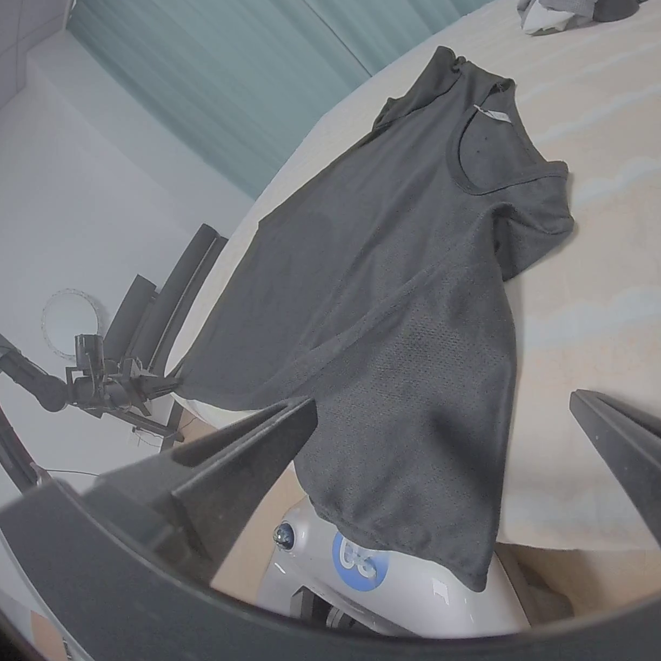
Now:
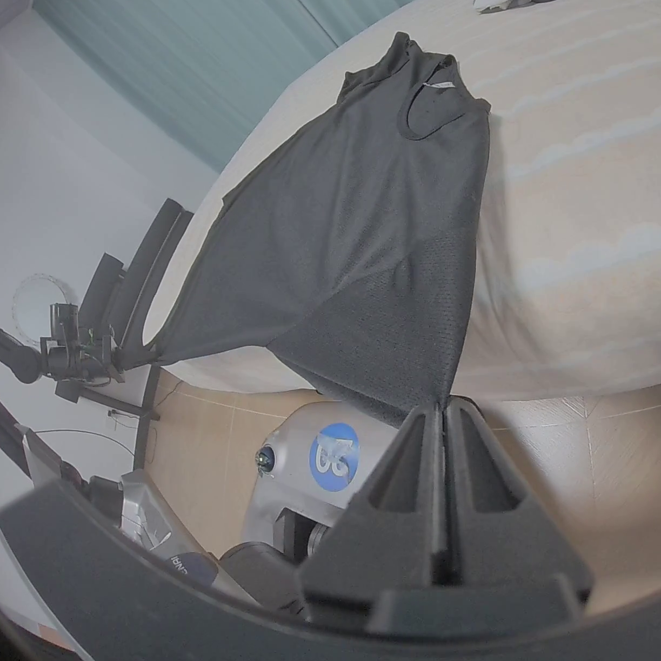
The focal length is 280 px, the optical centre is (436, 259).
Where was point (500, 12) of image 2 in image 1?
[556, 34]
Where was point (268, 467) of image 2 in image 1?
[287, 546]
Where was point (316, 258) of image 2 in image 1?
[335, 384]
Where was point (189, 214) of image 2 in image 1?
[224, 240]
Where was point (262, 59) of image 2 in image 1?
[295, 88]
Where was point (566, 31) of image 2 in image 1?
[656, 59]
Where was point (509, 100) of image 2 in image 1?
[608, 163]
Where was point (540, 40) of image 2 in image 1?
[626, 70]
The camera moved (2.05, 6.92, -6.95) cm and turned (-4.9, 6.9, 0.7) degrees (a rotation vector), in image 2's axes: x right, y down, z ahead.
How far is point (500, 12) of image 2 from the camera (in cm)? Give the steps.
In image 1: (556, 34)
Lens distortion: too large to triangulate
Depth ≈ 36.3 cm
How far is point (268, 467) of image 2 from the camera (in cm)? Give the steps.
In image 1: (287, 546)
Lens distortion: too large to triangulate
Depth ≈ 34.3 cm
